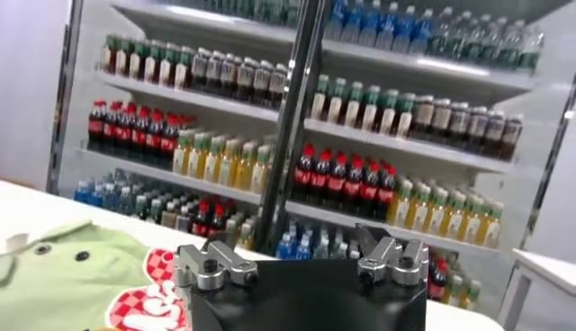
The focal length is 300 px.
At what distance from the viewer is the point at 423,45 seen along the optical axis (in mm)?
1244

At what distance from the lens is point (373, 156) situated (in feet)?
4.929

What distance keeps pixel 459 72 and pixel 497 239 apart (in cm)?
68.8

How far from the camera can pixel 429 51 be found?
125.8 cm

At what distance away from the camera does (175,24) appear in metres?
1.390

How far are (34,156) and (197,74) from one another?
5.235 feet

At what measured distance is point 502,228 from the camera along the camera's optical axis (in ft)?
3.920

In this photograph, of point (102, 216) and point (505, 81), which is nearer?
point (102, 216)

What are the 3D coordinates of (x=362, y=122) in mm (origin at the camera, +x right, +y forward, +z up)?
(302, 1274, 197)

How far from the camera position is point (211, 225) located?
1.313 m

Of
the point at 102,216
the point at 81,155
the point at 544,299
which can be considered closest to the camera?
the point at 102,216

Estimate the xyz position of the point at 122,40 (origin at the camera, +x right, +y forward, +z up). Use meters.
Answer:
(-0.760, 1.334, 0.577)

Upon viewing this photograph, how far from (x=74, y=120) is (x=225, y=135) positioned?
1.157m

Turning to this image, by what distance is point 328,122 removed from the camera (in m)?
1.275

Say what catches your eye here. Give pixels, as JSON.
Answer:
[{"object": "shirt", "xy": [63, 282]}]

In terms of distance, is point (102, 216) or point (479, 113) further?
point (479, 113)

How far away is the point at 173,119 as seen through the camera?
1.337 meters

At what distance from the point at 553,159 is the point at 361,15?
90.8 cm
